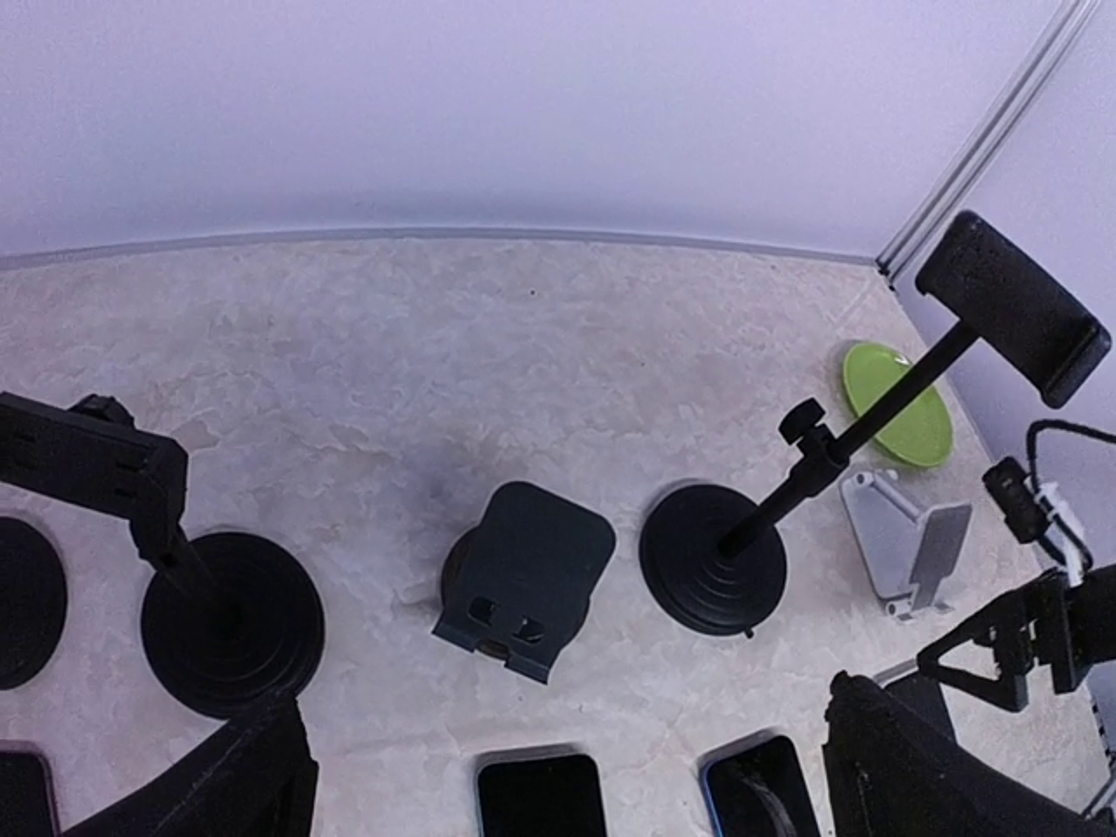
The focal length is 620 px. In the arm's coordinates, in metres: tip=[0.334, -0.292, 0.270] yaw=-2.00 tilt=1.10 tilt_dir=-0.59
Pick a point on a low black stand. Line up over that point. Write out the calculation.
Low black stand: pixel (234, 618)
Where the gripper would land: (434, 776)
Error right in the image: about -0.118 m
Error up in the image: about 0.073 m
Image right, in the arm's axes = (cos(yaw), sin(yaw)) = (cos(-2.00), sin(-2.00)) = (-0.416, -0.909)
Image up, in the arm's axes = (-sin(yaw), cos(yaw)) = (0.909, -0.416)
Move = error right * image right + error up * image up = -0.118 * (-0.416, -0.909) + 0.073 * (0.909, -0.416) = (0.115, 0.077) m
Target = tip + move = (0.334, -0.292) + (0.115, 0.077) = (0.449, -0.215) m
Length of the move = sqrt(0.115^2 + 0.077^2) = 0.138 m
Already lined up (within 0.02 m)? 0.138 >= 0.02, so no
